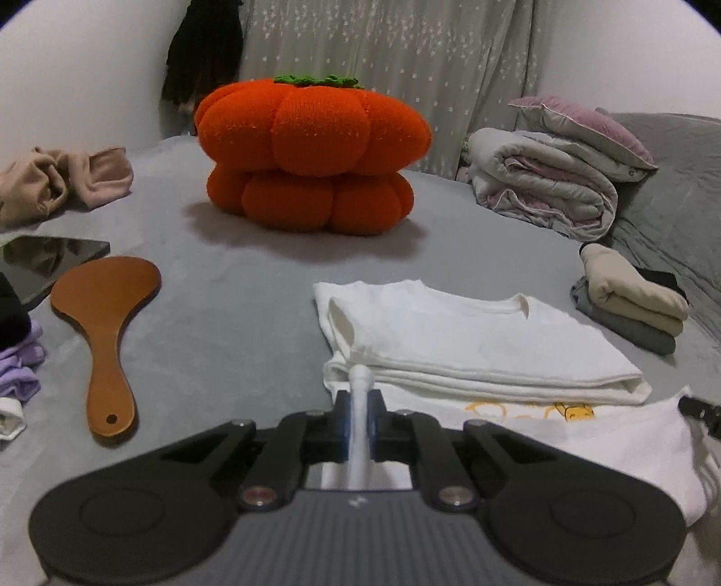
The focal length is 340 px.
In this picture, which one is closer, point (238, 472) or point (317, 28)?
point (238, 472)

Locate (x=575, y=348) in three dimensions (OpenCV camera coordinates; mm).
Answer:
(227, 32, 299)

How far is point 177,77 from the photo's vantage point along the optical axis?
1.448 meters

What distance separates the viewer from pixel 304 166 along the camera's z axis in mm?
376

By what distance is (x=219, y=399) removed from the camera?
7.66 inches

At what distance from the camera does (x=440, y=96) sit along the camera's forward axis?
176.3 cm

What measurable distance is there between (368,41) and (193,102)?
1.181m

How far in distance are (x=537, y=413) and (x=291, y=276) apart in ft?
0.873

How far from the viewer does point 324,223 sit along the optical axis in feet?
1.526

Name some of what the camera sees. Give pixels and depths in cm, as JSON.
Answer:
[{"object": "wooden paddle brush", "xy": [106, 324], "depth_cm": 21.5}, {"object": "grey bed", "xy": [235, 288], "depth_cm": 30.6}, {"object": "orange pumpkin cushion", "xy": [311, 157], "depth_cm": 36.4}, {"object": "partly folded white T-shirt", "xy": [472, 342], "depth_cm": 27.5}]

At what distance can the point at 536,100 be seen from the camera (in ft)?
3.240

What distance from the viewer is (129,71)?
105.5 centimetres

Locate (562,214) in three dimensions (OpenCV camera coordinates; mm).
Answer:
(632, -317, 871)

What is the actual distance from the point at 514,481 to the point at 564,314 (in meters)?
0.376

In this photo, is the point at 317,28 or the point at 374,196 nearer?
the point at 374,196

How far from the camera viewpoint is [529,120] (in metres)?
1.089

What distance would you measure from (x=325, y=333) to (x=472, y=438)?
19.3 centimetres
